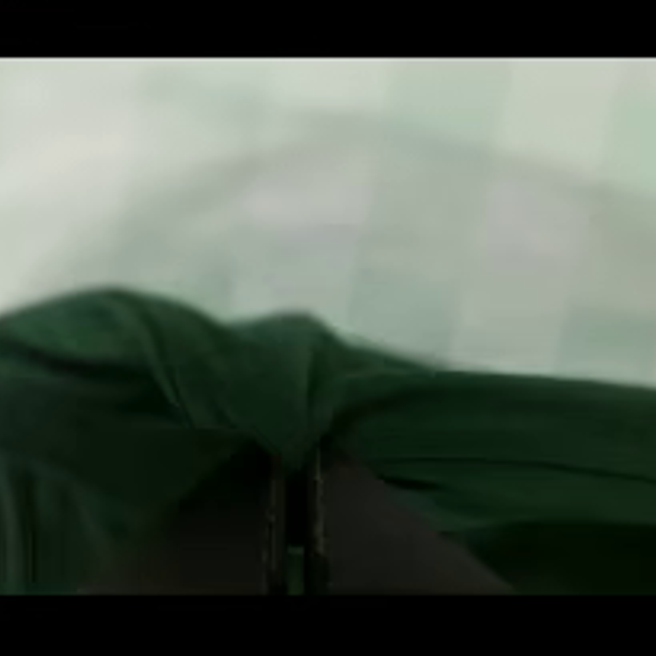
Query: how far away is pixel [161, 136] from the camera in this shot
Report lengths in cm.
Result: Maybe 23.9 cm.
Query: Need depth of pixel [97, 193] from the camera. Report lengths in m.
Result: I'd estimate 0.238 m.
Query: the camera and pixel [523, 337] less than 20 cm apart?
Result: No.
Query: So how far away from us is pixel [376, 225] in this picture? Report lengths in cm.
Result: 25.8 cm or so.
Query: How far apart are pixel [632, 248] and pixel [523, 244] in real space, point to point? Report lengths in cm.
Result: It's about 4.0 cm.
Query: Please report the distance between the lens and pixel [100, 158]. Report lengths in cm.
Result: Approximately 23.7 cm.
